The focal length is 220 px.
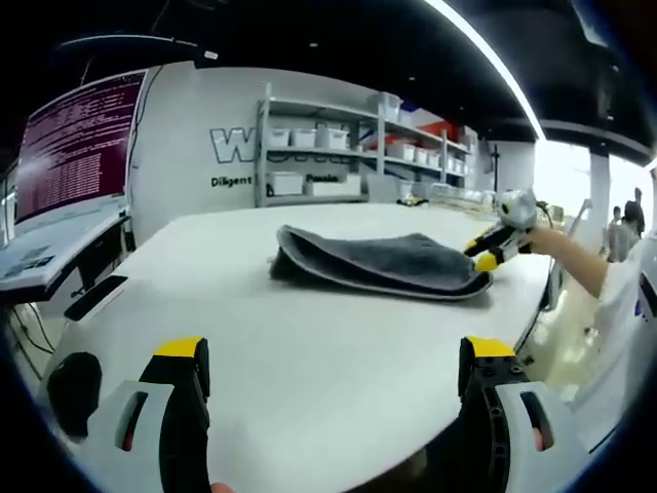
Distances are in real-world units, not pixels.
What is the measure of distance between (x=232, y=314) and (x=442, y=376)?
0.774ft

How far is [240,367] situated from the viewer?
6.26 inches

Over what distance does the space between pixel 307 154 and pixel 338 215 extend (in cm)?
226.3

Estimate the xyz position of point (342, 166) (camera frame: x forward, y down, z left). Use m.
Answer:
(3.166, -1.191, -0.140)

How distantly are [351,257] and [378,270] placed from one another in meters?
0.048

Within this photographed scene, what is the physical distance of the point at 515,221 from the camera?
302 millimetres

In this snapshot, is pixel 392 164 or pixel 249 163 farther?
pixel 392 164

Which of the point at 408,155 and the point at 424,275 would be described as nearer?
the point at 424,275

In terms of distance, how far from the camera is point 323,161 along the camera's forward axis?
9.855 feet

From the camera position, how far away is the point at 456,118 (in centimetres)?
390.8

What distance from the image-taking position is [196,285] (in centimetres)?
29.2

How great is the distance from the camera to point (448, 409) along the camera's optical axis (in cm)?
11.5

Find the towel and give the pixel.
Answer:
[380, 265]

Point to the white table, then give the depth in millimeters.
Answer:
(308, 359), 178 millimeters

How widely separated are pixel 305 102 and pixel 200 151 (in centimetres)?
140.3

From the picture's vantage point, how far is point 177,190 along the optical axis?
210.3 centimetres

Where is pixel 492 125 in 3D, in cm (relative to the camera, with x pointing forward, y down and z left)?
(386.8, -309.3, -412.0)

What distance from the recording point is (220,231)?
630mm

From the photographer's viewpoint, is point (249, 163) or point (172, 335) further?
point (249, 163)
